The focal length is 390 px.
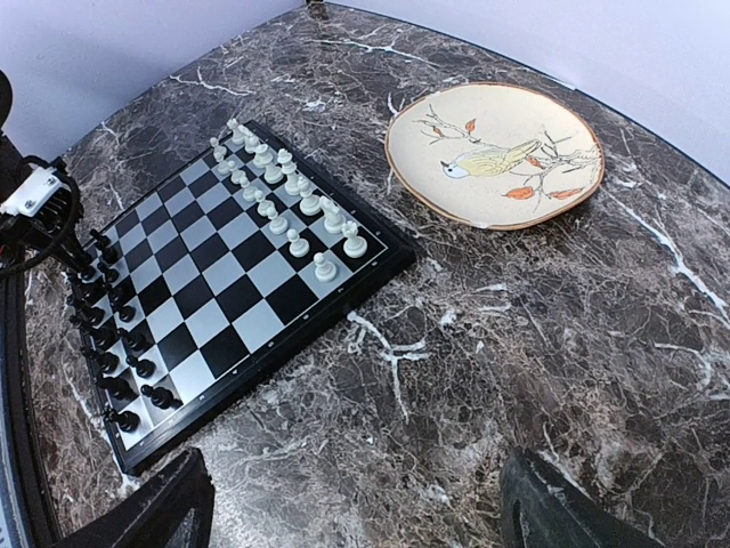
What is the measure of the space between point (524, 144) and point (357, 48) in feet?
1.069

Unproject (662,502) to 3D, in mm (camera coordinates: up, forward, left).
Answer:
(-146, 166, -197)

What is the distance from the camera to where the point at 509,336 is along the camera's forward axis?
0.832 ft

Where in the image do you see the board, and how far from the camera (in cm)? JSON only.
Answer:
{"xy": [245, 285], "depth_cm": 30.2}

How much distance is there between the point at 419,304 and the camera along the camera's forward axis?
282 mm

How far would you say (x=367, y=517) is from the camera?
209 millimetres

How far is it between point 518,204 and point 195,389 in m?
0.289

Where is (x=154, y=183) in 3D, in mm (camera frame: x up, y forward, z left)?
(116, 442, 253)

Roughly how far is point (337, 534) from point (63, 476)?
258 mm

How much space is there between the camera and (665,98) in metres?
0.307

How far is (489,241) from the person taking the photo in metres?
0.297

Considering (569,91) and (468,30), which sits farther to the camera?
(468,30)

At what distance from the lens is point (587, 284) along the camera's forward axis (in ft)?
0.851

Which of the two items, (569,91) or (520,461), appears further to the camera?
(569,91)

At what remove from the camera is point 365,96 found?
1.443 ft

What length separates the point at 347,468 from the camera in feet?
0.751

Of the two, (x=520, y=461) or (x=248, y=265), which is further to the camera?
(x=248, y=265)

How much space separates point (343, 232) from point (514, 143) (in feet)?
0.637
